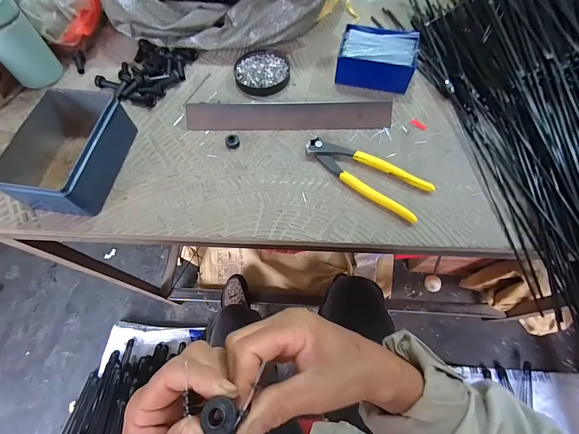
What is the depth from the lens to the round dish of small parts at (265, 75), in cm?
46.0
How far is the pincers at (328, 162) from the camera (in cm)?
38.0
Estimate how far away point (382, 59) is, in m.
0.43
